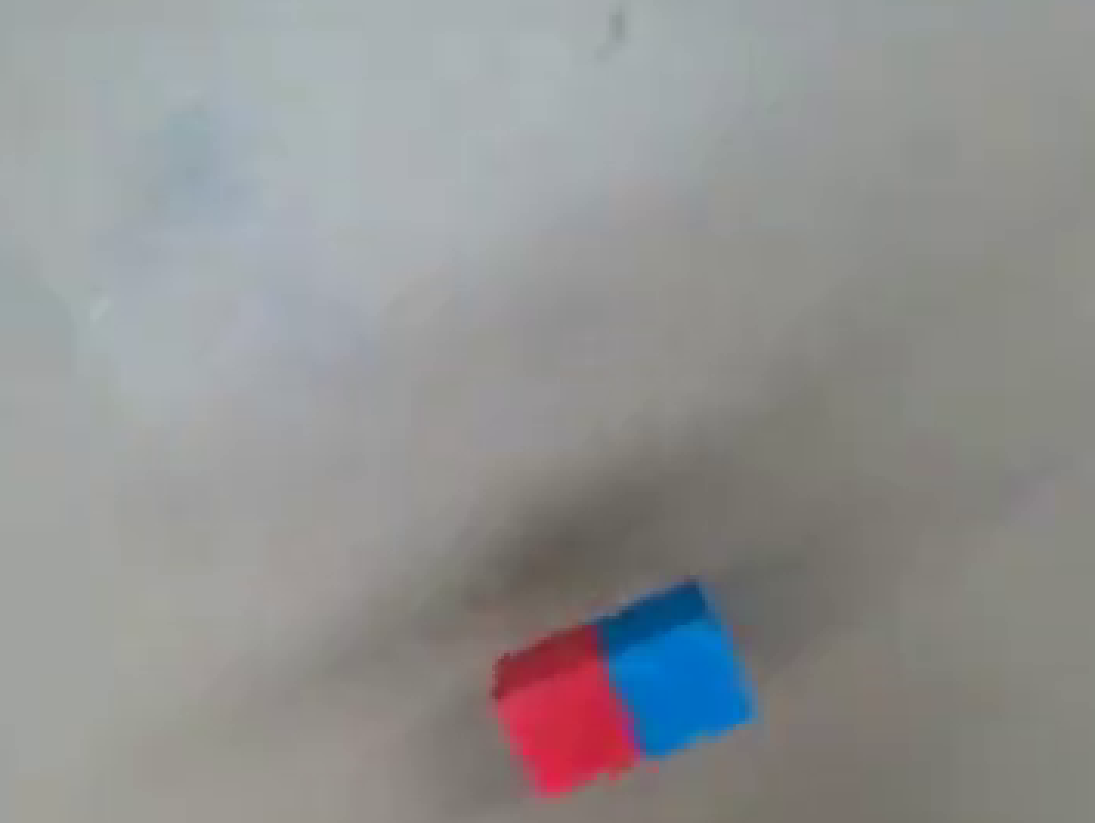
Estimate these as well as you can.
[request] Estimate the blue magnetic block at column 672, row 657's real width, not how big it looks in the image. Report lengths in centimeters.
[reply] 3.5 centimeters
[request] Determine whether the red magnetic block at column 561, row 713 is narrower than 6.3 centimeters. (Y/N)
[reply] Y
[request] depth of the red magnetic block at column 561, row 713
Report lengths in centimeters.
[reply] 35.3 centimeters
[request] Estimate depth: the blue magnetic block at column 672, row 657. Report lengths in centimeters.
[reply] 35.0 centimeters
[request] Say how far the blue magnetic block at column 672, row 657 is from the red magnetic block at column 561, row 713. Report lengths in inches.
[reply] 1.4 inches
